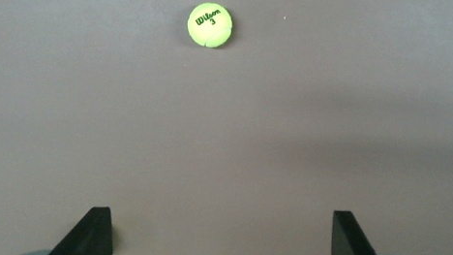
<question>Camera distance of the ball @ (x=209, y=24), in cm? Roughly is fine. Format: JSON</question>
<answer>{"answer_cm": 57}</answer>
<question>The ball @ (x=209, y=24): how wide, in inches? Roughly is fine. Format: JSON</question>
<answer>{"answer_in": 3}</answer>
